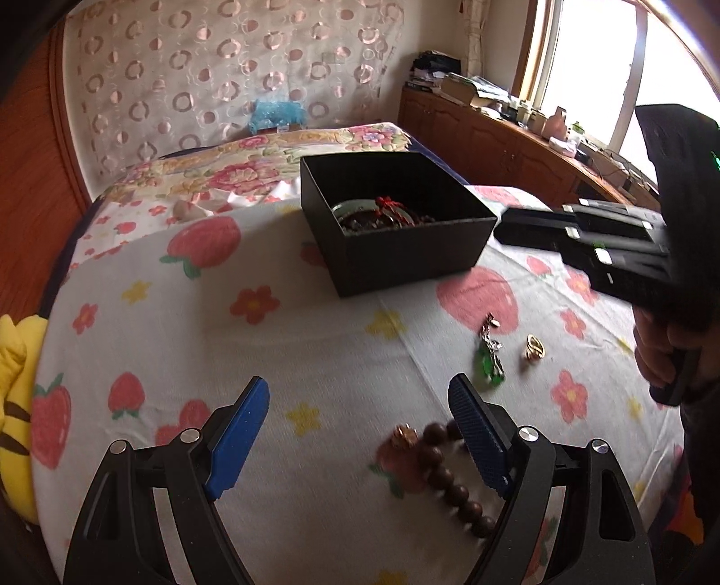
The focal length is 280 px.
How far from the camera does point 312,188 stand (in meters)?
0.197

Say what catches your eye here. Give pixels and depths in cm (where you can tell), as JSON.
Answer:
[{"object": "green pendant", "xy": [487, 356], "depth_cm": 17.6}, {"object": "black box", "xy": [397, 253], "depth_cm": 17.8}, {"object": "brown bead bracelet", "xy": [450, 476]}, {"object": "yellow plush toy", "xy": [13, 404]}, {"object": "wooden cabinet", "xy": [517, 143], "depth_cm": 107.7}, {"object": "gold ring", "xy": [533, 349]}]

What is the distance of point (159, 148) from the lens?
128.3 centimetres

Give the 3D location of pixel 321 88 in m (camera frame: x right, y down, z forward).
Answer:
(-0.264, -1.518, 1.481)

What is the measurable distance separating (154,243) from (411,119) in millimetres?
2138

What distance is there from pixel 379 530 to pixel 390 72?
2.342m

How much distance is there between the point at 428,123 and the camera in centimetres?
160.7

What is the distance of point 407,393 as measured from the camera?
15.7cm

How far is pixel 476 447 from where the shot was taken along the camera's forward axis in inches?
3.18

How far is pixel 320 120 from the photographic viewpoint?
5.451 ft

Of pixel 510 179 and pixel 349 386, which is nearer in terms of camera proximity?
pixel 349 386

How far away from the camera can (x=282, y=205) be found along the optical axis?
0.264m

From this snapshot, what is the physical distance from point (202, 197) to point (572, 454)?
0.926 meters

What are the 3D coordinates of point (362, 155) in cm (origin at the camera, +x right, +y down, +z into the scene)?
(0.3, -14.4, 23.6)

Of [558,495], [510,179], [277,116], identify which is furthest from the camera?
[277,116]

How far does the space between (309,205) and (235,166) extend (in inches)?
37.10

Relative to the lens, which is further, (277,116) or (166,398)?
(277,116)

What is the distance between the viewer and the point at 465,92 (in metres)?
1.209
